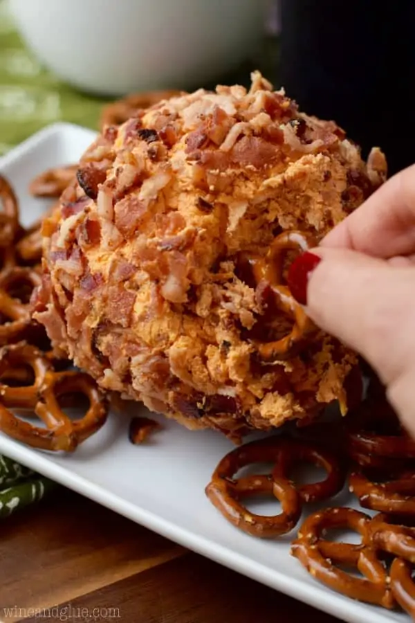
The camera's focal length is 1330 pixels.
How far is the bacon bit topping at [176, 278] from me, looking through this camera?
39.1 cm
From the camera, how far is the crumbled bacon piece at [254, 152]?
39.8 cm
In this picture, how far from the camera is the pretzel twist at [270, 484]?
40.8 cm
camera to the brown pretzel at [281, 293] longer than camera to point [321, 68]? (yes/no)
no
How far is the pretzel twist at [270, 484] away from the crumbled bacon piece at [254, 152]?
10.1 cm
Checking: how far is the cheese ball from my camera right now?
39.4 cm
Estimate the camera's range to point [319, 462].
41.7 cm
